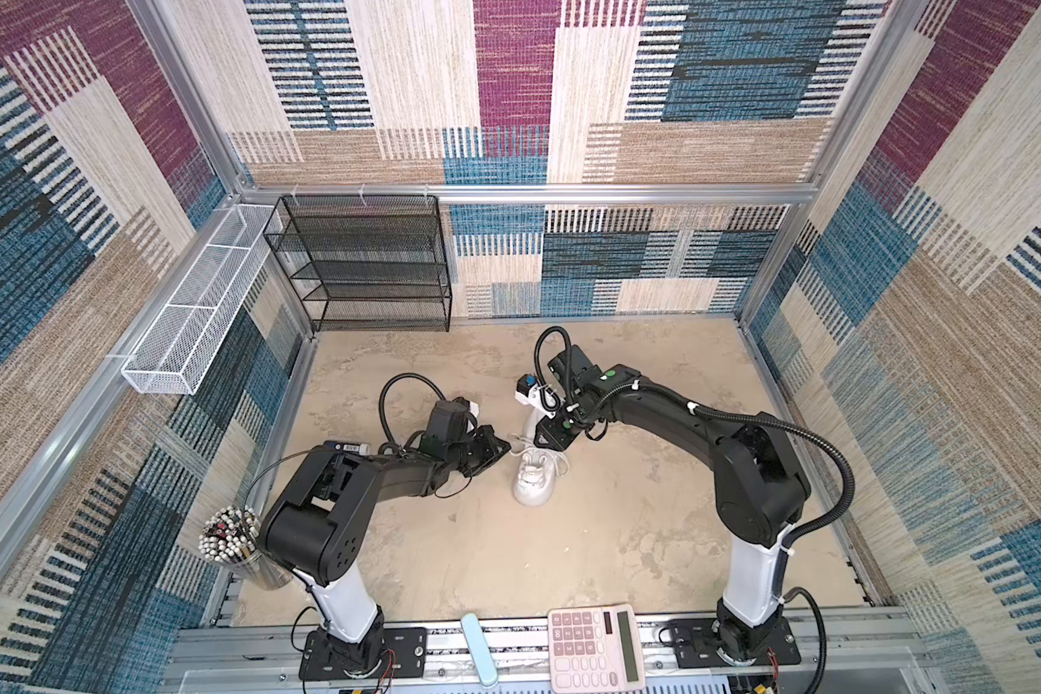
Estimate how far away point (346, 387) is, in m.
1.106
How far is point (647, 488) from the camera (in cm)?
92.9
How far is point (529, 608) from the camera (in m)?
0.796
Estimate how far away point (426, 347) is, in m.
1.180
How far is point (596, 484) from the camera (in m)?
0.933
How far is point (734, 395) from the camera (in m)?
1.071
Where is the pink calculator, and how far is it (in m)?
(605, 640), 0.739 m
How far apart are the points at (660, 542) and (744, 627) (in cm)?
22.2
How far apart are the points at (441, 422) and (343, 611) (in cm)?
29.9
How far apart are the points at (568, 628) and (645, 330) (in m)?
0.743
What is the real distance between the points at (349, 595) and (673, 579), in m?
0.559
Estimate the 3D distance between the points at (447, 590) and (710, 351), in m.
0.829
